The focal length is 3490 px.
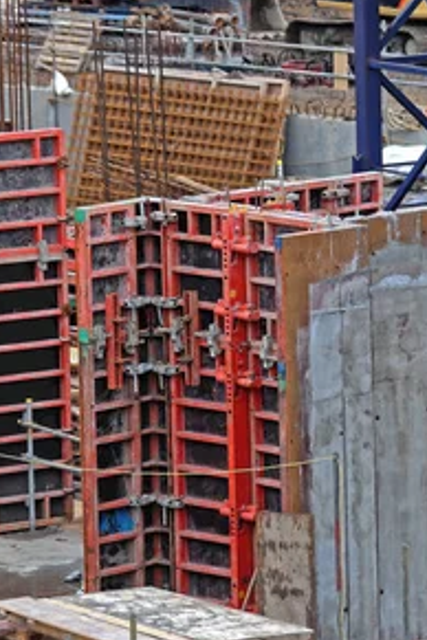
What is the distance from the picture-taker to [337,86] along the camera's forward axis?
168 ft

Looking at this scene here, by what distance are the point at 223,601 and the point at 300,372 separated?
224 centimetres

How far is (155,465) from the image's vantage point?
91.9 ft

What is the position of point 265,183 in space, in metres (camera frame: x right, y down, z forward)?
(0.44, -1.16, 29.64)

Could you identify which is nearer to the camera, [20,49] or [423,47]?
[20,49]

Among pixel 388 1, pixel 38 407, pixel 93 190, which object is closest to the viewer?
pixel 38 407

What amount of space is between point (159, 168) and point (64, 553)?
183 inches

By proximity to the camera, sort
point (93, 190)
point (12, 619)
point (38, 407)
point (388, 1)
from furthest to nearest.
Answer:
point (388, 1) → point (93, 190) → point (38, 407) → point (12, 619)

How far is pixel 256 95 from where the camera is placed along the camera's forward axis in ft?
132

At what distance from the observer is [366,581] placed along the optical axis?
1036 inches

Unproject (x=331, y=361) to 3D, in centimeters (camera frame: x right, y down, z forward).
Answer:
(89, 32, 2630)

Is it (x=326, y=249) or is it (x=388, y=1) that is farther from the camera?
(x=388, y=1)

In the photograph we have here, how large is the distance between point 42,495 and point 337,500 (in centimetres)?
477

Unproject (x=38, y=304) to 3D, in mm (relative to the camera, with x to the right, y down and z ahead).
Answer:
(-1507, -132, 30119)

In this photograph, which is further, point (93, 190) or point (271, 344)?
point (93, 190)

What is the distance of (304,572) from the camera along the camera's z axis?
26080mm

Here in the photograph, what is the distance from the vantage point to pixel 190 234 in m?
27.8

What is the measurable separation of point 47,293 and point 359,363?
4524mm

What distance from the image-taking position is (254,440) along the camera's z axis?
27.1m

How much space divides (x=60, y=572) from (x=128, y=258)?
2.77m

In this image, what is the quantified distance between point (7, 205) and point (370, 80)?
5.50 m

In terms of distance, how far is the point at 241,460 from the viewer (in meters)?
27.0

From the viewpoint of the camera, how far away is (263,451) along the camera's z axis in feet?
88.3
